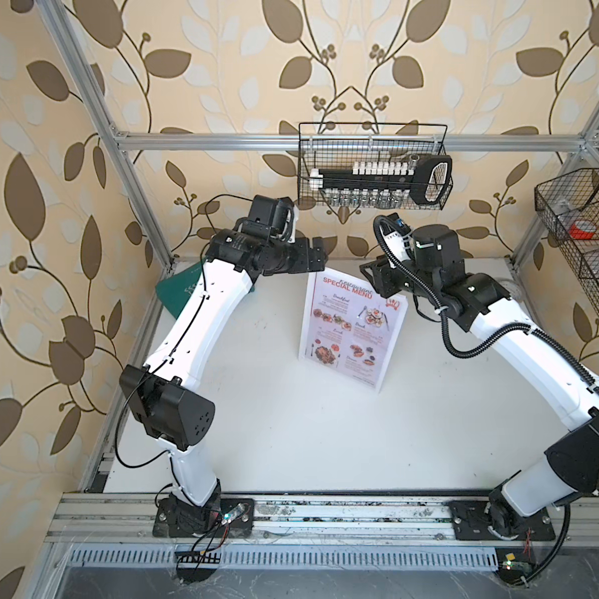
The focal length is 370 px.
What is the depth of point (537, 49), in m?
0.790
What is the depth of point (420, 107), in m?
0.878
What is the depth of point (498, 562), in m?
0.714
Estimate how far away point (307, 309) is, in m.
0.879
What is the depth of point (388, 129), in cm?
92.2
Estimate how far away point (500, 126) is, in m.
0.924
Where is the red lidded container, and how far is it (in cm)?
(581, 230), 82.2 cm
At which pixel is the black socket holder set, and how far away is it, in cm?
(425, 179), 85.8 cm
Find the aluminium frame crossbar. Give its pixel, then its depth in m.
(118, 141), 0.930 m
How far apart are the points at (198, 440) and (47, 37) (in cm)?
86.0
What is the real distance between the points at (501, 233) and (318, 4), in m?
0.834
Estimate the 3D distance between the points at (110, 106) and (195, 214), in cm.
34.3
